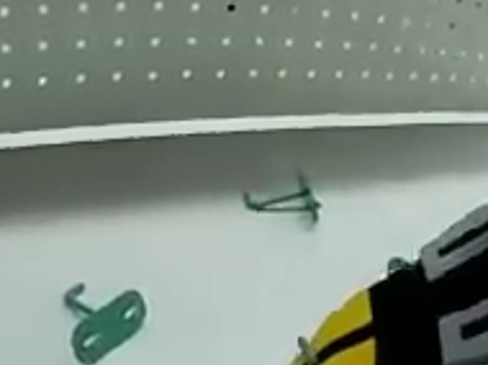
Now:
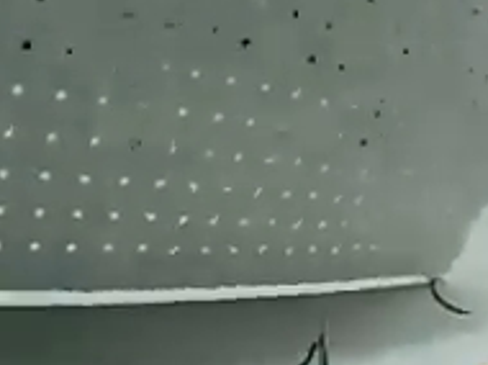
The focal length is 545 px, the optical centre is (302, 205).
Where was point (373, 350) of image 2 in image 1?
[476, 167]
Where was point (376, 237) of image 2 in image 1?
[468, 65]
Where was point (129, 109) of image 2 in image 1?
out of view
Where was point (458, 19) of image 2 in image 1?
out of view
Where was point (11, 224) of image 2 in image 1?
[126, 54]
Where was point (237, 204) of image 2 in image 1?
[334, 25]
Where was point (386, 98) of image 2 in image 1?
out of view
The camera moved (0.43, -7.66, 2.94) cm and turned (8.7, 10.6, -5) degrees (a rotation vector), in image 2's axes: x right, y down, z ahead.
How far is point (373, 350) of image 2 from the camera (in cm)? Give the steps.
Match in image 1: (476, 167)
Lens distortion: too large to triangulate
Depth by eye ~ 45.3 cm
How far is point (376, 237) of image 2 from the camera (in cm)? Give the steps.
Match in image 1: (468, 65)
Lens distortion: too large to triangulate
Depth by eye ~ 50.0 cm
